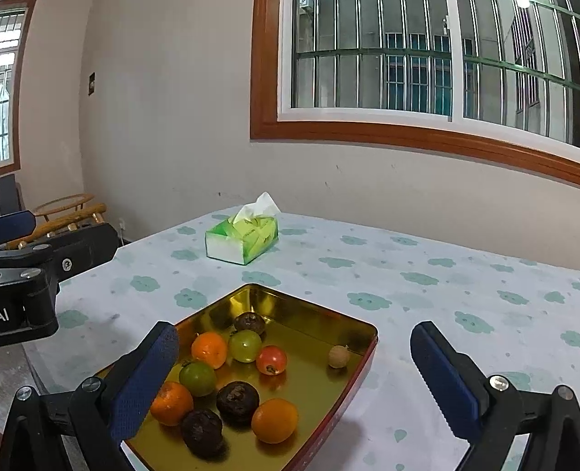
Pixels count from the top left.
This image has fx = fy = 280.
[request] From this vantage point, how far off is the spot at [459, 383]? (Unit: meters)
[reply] 0.066 meters or so.
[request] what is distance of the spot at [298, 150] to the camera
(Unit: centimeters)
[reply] Estimated at 98.2 centimeters.
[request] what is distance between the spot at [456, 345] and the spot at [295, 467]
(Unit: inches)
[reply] About 10.2 inches apart.
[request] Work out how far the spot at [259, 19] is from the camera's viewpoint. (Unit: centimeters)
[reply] The spot at [259, 19] sits about 88.1 centimeters away.
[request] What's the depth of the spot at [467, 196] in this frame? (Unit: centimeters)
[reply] 72.4 centimeters.
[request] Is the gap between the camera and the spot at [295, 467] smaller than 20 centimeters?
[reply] yes
